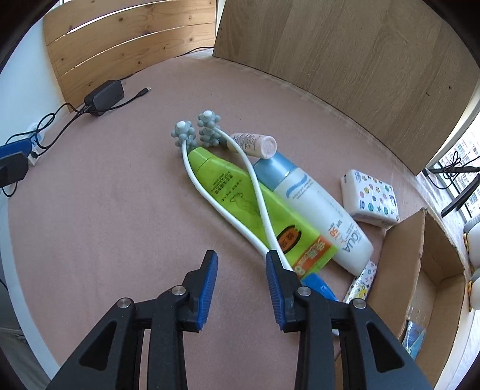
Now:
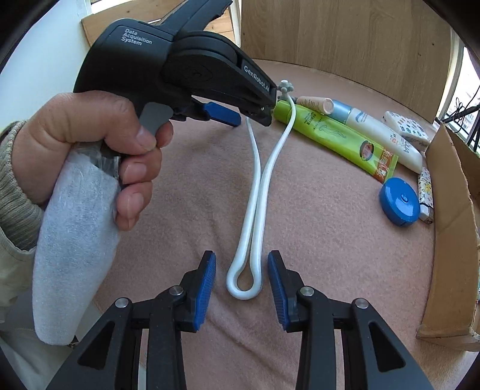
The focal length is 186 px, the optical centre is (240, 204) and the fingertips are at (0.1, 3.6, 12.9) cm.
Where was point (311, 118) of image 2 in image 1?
[223, 184]
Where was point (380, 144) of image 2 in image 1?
[316, 230]
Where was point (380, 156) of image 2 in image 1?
[308, 248]
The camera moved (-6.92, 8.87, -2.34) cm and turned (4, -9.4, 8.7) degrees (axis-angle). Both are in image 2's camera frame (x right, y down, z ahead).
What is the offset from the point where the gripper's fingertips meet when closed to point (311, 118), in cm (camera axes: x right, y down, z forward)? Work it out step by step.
Match in image 1: (223, 184)
Lens distortion: too large to triangulate
Depth by eye ≈ 18.1 cm
Right of the camera ≈ 8.0 cm
Down from the camera ≈ -9.6 cm
Offset = (right, down, depth) - fingertips = (8.0, -9.6, 18.1) - (0.1, 3.6, 12.9) = (7.9, -13.2, 5.2) cm
Between the fingers? no
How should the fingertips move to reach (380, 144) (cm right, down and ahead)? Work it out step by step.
Match in image 1: (316, 230)
Lens distortion: too large to triangulate
Depth by eye ≈ 15.8 cm
Right of the camera ≈ 16.0 cm
Down from the camera ≈ -6.9 cm
Offset = (right, down, depth) - fingertips = (16.0, -6.9, 15.8) - (0.1, 3.6, 12.9) = (15.9, -10.5, 2.9) cm
Between the fingers? no
